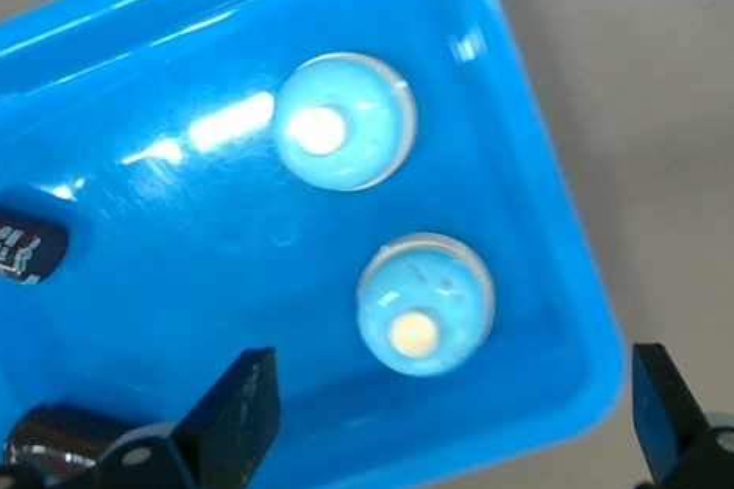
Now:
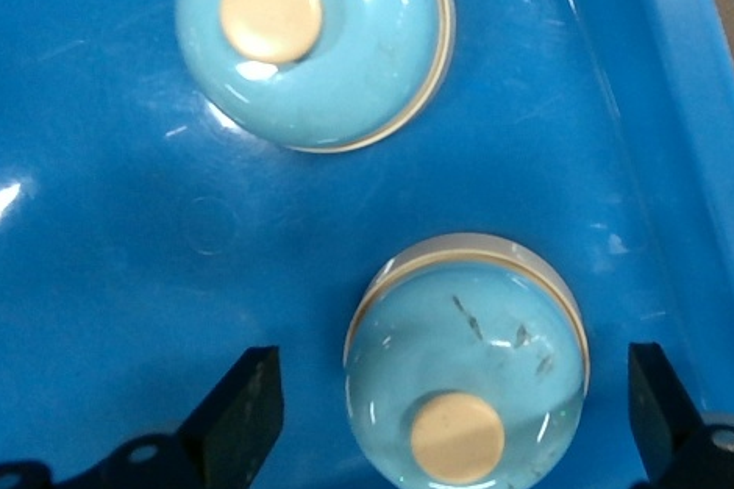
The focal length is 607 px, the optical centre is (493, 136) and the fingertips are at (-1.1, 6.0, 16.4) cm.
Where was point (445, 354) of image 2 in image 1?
[408, 294]
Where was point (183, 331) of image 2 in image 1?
[268, 287]
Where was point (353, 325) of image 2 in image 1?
[362, 280]
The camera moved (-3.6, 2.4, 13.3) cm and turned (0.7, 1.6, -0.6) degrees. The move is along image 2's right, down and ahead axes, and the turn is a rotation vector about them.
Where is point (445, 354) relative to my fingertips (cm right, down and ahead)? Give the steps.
Match in image 1: (408, 294)
Lens distortion: small
With the camera's turn undone = (408, 294) rotated by (-0.7, -1.6, 0.6) degrees = (389, 302)
Shift in x = 389 - 445 = -56 px
Pixels from centre = 389 - 493 = -104 px
Depth = (focal length * move right - pixels from centre * move ahead) / shift = (607 * (-3.6) - (-104) * 13.3) / (-56) = (-2185.2 - (-1383.2)) / (-56) = -802 / (-56) = 14.3 cm
Right of the camera = (x - centre x) * depth / focal length = (445 - 493) * 14.3 / 607 = -1.1 cm
Down from the camera = (y - centre y) * depth / focal length = (354 - 136) * 14.3 / 607 = 5.1 cm
From the fingertips = (right, down, depth) - fingertips = (-1.1, 5.1, 14.3) - (-1.1, 6.0, 16.4) = (0.0, -0.9, -2.1) cm
If I closed now, would that point be between the fingertips? yes
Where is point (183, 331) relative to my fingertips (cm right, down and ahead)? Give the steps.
Match in image 1: (268, 287)
Lens distortion: small
With the camera's turn undone = (268, 287) rotated by (-0.7, -1.6, 0.6) degrees = (246, 294)
Shift in x = 246 - 183 = 63 px
Pixels from centre = 246 - 493 = -247 px
Depth = (focal length * move right - pixels from centre * move ahead) / shift = (607 * (-3.6) - (-247) * 13.3) / 63 = (-2185.2 - (-3285.1)) / 63 = 1099.9 / 63 = 17.5 cm
Right of the camera: about -9.1 cm
Down from the camera: about 5.7 cm
From the fingertips = (right, down, depth) - fingertips = (-9.1, 5.7, 17.5) - (-1.1, 6.0, 16.4) = (-8.0, -0.3, 1.1) cm
If I closed now, would that point be between the fingertips? no
